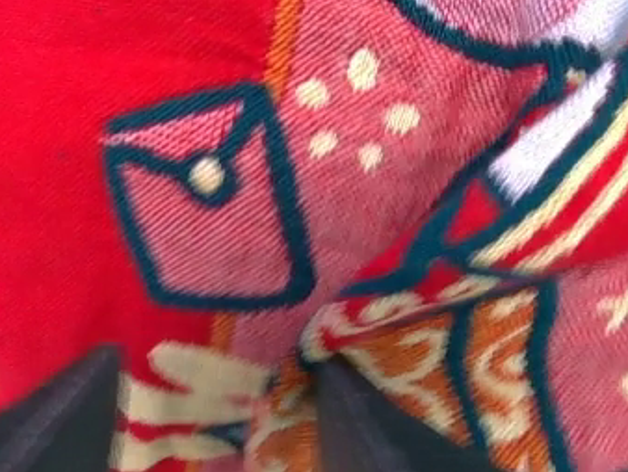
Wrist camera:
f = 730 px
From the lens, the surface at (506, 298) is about 5.1 in away.
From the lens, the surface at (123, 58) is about 4.9 in away.
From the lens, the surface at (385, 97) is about 4.8 in away.
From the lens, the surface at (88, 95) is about 5.0 in away.
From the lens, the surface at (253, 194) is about 5.0 in away.
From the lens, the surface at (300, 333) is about 5.4 in away.
